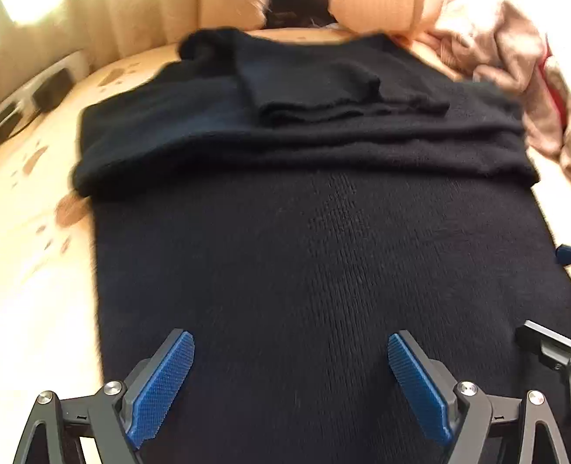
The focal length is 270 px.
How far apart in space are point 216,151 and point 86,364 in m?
0.145

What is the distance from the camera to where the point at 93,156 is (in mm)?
147

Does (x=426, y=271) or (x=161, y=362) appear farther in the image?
(x=426, y=271)

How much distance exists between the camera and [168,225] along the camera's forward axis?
0.138m

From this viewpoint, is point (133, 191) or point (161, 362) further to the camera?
point (133, 191)

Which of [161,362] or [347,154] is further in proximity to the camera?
[347,154]

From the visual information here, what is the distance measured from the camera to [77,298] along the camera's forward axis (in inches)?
4.88

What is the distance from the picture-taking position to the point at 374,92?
0.553ft

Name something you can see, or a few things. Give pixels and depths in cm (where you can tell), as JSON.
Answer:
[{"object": "pale patterned bed", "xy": [24, 255]}, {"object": "black sweater", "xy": [321, 255], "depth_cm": 12.8}]

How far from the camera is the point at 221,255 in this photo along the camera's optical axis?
129mm

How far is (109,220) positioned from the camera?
144 mm

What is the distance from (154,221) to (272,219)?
6.8cm

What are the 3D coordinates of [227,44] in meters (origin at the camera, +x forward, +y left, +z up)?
(0.200, 0.053, 0.174)

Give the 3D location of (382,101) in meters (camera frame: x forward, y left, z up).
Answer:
(0.170, -0.069, 0.096)

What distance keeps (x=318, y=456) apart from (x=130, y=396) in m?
0.080

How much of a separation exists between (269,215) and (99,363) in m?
0.126

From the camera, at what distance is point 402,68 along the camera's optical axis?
0.651ft

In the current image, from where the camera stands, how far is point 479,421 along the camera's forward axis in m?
0.044
